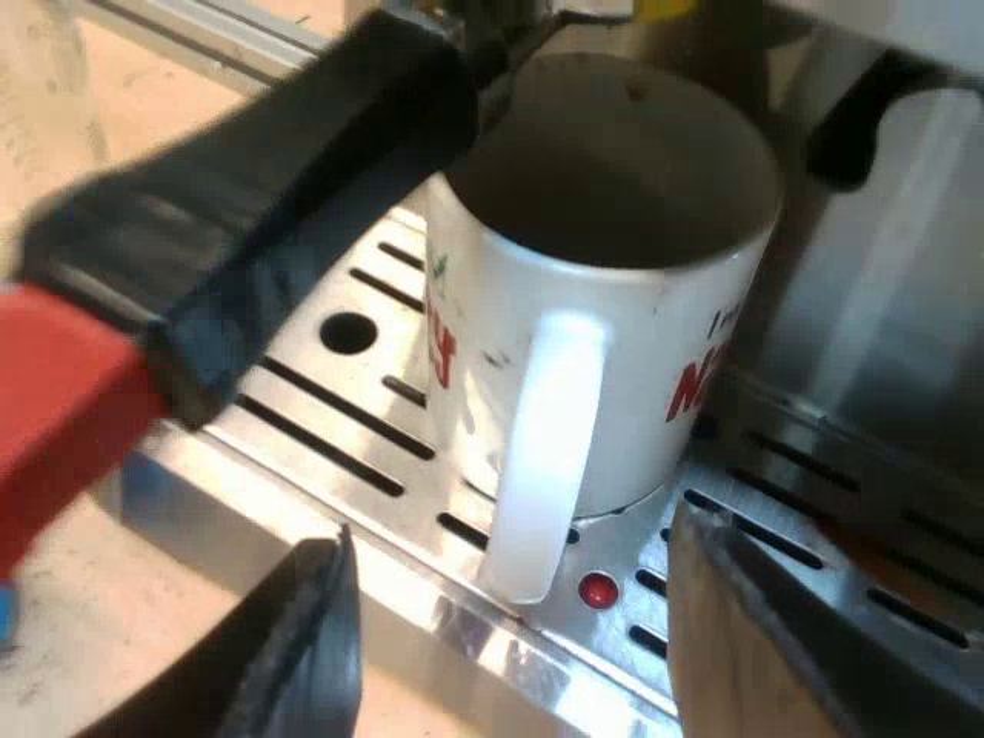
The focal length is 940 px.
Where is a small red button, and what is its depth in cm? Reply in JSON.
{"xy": [595, 588], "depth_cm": 24.9}
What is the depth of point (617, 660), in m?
0.24
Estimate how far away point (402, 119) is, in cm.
15.7
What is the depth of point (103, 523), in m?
0.30
